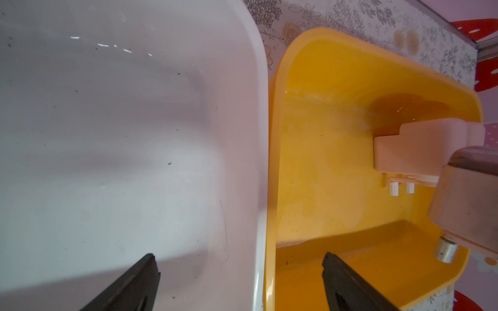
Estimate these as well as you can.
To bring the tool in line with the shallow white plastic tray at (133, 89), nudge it left.
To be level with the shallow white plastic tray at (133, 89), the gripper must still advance 0.091 m.
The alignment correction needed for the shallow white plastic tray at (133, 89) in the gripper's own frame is 0.089 m left and 0.073 m up.
